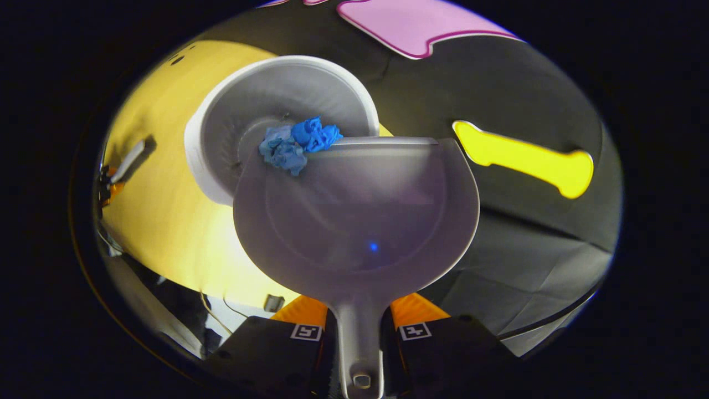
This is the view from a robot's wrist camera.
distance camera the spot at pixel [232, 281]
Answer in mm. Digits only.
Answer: 316
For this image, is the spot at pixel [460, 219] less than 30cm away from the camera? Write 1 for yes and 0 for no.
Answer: 1
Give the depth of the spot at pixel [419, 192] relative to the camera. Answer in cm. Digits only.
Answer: 16.2
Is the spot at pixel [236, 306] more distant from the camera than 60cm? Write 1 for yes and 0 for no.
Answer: 0
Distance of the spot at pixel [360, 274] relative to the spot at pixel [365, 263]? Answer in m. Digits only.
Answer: 0.012
